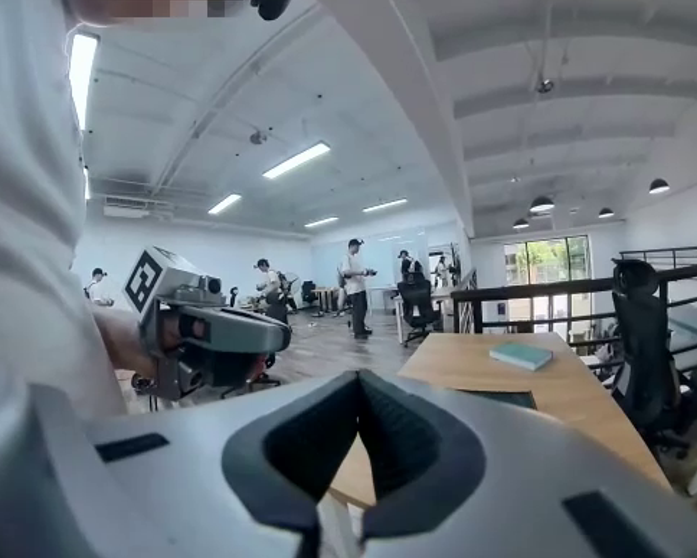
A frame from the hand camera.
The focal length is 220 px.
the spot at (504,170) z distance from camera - 14 ft
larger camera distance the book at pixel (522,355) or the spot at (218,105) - The spot at (218,105)
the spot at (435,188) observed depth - 17 ft
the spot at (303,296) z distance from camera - 21 ft
